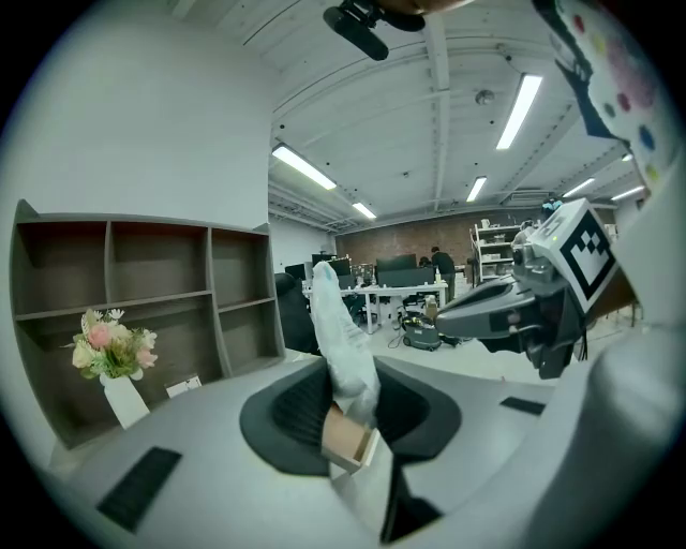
The surface at (414, 141) lies at roughly 1.88 m from the camera.
The surface at (437, 360) sits 1.55 m from the camera.
The distance from the camera to the surface at (394, 303) is 3.04 m.
The surface at (324, 139) lies at roughly 1.86 m from the camera.
Straight-line distance, the surface at (371, 258) to the surface at (293, 174): 3.49 m.
The surface at (371, 258) sits 5.23 m from the camera.
From where the picture was taken, the surface at (293, 174) is about 2.55 m away.
